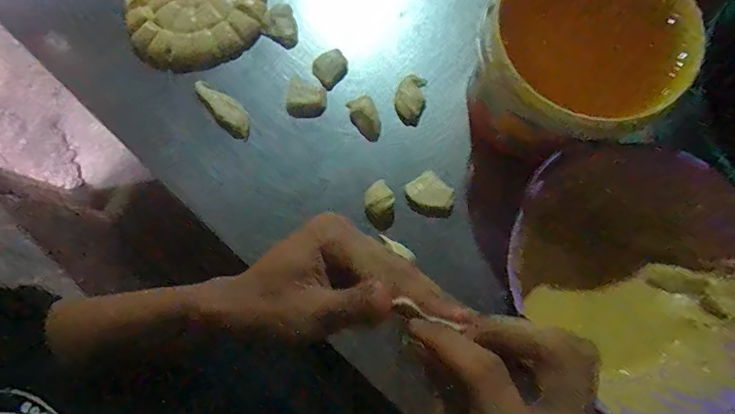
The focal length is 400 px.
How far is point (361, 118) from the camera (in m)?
0.56
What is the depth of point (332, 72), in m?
0.57
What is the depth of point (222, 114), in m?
0.56
